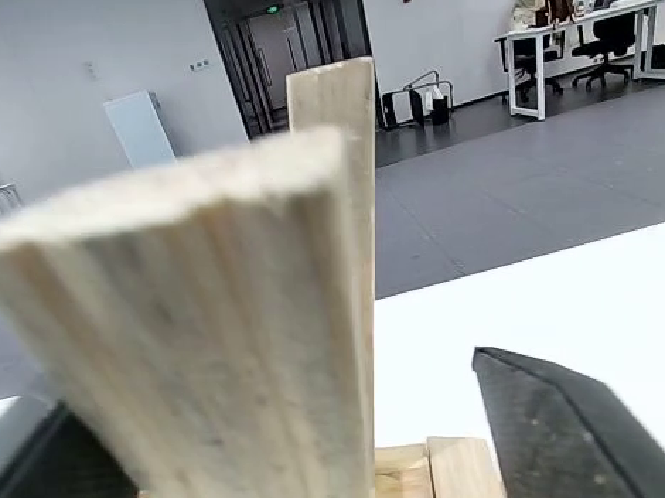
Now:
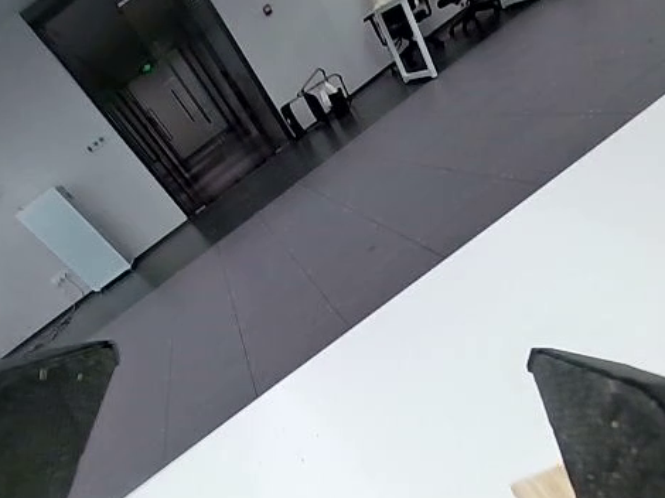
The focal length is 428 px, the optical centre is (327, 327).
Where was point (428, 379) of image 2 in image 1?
[398, 365]
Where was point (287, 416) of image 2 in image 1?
hidden
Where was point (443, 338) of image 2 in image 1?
[425, 340]
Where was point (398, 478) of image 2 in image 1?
hidden
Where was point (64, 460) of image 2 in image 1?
on the gripper
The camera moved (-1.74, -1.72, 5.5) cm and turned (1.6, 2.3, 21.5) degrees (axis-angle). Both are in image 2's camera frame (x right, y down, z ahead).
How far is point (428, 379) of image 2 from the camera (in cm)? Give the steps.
Match in image 1: (398, 365)
Lens distortion: small
With the camera's turn undone = (398, 365) rotated by (-1.6, -2.3, -21.5) degrees = (392, 351)
Disparity in x = 392 - 428 = -36 px
Pixels from centre = 392 - 327 = 65 px
Depth = (focal length × move right - pixels from centre × move ahead) / disparity = (428 × (-1.74) - 65 × 5.5) / (-36) = (-744.72 - 357.5) / (-36) = -1102.22 / (-36) = 30.6 cm
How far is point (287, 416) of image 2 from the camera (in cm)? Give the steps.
Match in image 1: hidden, so can't triangulate
Estimated depth ≈ 36.9 cm
